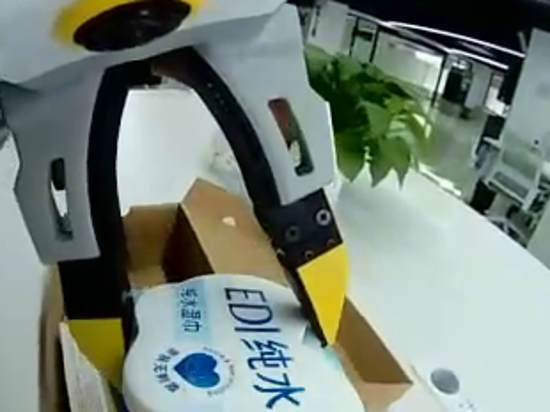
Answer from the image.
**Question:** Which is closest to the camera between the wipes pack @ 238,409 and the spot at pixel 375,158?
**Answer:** the wipes pack @ 238,409

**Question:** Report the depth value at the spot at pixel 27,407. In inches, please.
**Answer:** 9.6 inches

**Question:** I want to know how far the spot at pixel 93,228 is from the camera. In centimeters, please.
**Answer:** 11.1 centimeters

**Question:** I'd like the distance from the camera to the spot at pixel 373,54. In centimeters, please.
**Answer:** 594.3 centimeters

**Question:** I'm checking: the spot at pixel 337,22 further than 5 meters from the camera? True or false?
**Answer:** true

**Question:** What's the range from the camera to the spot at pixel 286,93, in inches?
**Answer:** 4.4 inches

